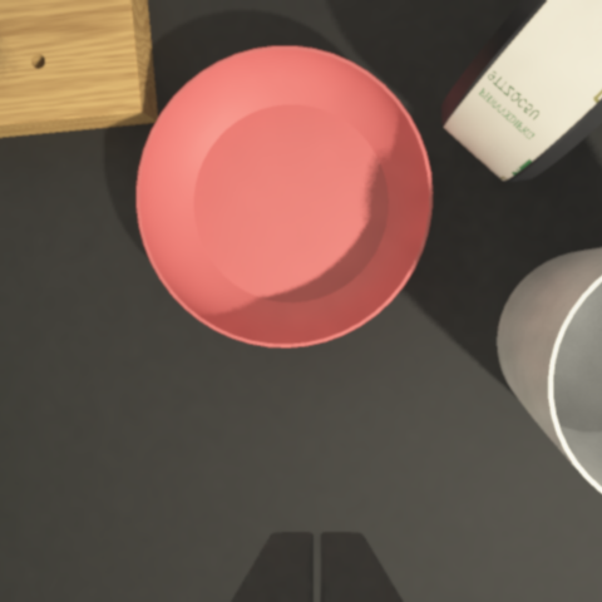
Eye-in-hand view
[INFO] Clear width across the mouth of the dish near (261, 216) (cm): 10.0
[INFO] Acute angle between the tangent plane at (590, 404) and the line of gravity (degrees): 90
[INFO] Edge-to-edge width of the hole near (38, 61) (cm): 0.5
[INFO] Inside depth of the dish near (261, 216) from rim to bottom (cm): 2.3
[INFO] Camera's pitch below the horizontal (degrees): 82
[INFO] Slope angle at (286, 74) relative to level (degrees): 57
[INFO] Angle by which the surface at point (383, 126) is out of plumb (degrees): 37
